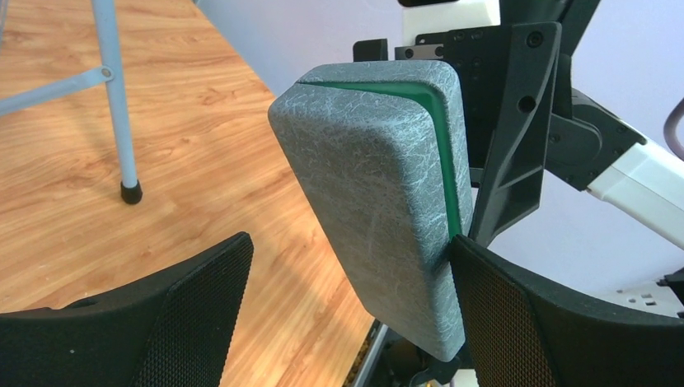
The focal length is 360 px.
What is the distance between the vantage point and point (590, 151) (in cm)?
25.4

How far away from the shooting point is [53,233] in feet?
1.05

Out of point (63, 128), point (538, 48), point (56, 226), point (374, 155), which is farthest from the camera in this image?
point (63, 128)

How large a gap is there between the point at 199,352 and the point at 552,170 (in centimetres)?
27.7

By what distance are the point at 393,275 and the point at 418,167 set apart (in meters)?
0.07

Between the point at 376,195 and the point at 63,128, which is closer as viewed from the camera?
the point at 376,195

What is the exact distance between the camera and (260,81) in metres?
0.71

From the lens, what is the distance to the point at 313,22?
674mm

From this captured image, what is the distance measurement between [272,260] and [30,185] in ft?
0.84

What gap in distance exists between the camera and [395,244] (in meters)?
0.15

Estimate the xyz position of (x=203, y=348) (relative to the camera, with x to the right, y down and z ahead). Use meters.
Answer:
(-0.040, 0.045, 0.104)

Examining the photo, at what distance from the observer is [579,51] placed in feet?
1.72

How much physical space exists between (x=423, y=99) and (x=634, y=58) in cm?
57.3

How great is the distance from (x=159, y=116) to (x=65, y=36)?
144 mm

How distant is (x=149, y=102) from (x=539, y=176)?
0.48 metres

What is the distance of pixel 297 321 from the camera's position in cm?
43.7

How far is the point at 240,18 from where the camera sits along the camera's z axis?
73.3cm

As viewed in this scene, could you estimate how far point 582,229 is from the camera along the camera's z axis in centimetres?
60.7

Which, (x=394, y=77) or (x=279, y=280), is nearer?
(x=394, y=77)

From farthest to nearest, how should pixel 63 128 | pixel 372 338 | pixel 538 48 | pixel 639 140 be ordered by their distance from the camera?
1. pixel 372 338
2. pixel 63 128
3. pixel 639 140
4. pixel 538 48

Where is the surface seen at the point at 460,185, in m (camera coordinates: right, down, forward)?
(0.044, -0.003, 0.131)

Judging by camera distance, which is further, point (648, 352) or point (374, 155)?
point (374, 155)

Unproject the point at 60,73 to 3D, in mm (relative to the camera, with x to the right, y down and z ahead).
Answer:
(-329, -140, 419)
